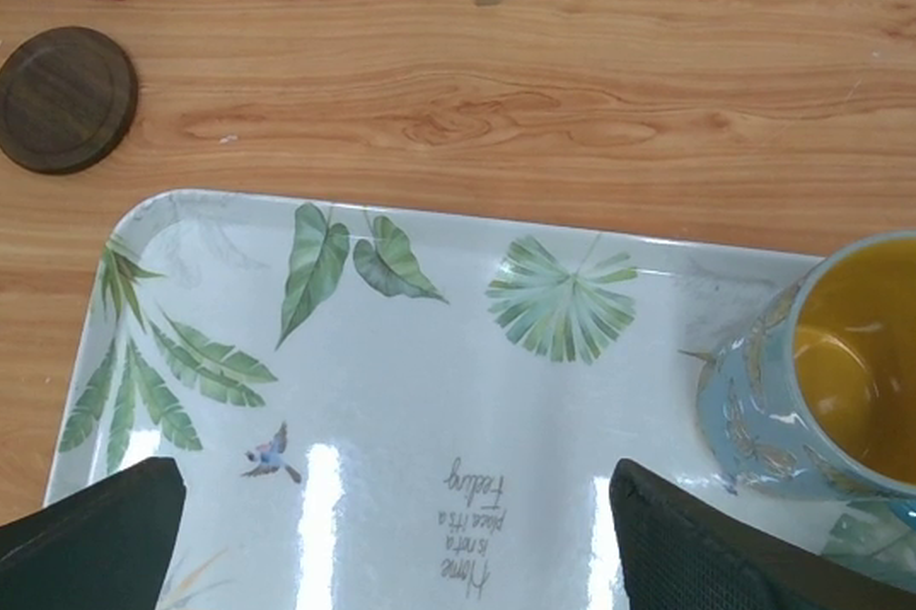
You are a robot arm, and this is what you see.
A card covers exactly one half of the image, left or right. Which half must it be if the dark brown coaster at pixel [63, 92] is hidden? Format: JSON -> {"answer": "left"}
Which half of the picture would contain the dark brown coaster at pixel [63, 92], right or left, after a flip that keeps the top and bottom edges where they are? Format: JSON -> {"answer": "right"}
